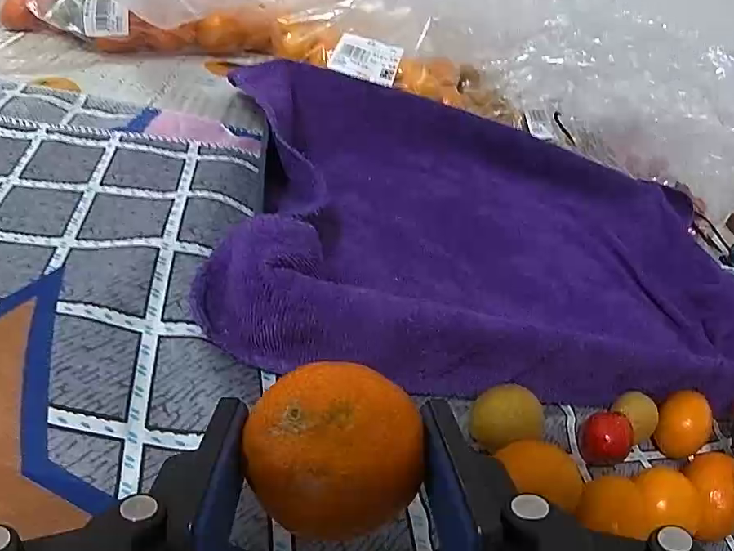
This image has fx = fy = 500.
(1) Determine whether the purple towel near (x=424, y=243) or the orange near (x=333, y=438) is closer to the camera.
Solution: The orange
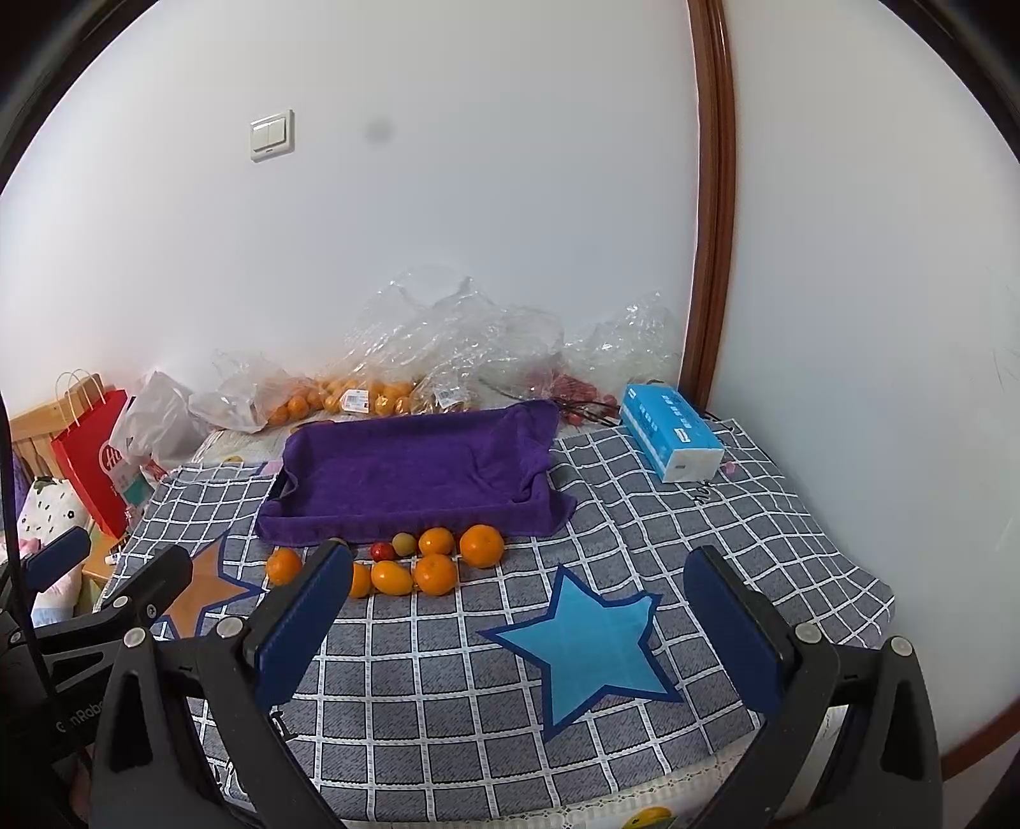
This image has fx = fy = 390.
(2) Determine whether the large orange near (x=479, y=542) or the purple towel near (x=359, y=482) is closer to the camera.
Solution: The large orange
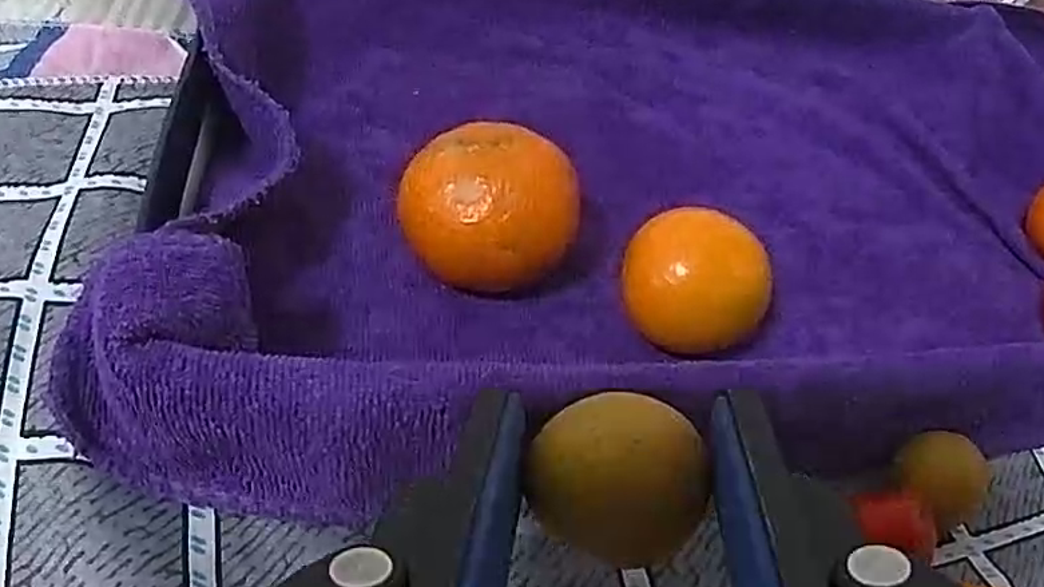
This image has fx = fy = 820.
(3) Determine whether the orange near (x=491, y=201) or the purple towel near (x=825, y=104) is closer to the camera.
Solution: The orange
